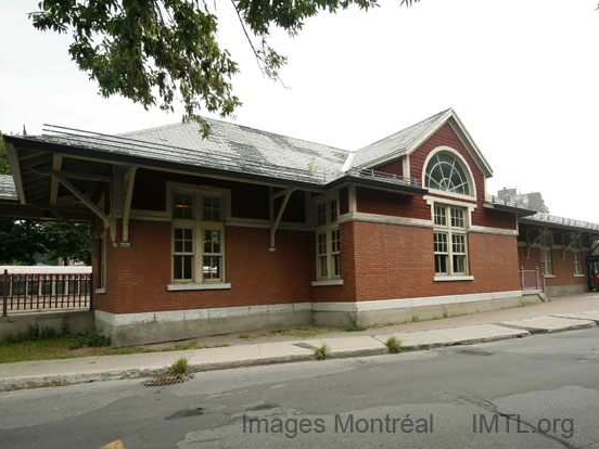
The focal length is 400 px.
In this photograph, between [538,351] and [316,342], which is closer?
[538,351]

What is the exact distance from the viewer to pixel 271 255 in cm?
1384

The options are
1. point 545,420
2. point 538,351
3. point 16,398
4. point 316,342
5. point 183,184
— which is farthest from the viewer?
point 183,184

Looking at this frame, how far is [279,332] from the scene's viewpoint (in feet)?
41.4

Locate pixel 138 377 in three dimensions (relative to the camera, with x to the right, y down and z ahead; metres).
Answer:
(-3.06, 2.92, 7.64)

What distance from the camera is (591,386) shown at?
582 centimetres

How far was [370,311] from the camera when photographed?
1305cm

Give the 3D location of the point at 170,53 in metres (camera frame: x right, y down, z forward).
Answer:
(-2.12, -2.82, 6.64)

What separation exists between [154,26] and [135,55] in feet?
1.95

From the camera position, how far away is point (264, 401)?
18.3 ft

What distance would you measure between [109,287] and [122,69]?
716 cm

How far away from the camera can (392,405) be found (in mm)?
5233

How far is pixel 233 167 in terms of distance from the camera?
461 inches

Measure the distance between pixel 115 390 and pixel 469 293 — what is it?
45.5 feet

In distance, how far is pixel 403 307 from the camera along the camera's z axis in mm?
14017

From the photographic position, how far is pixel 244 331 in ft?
41.8

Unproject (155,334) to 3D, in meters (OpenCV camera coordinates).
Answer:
(-4.01, 3.07, 11.21)

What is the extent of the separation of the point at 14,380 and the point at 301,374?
512cm

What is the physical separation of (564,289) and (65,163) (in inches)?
1102

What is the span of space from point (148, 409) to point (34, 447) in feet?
4.65

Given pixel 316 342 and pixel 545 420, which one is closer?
pixel 545 420

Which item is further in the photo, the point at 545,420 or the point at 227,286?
the point at 227,286

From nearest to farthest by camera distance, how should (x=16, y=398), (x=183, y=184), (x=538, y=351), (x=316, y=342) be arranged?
1. (x=16, y=398)
2. (x=538, y=351)
3. (x=316, y=342)
4. (x=183, y=184)
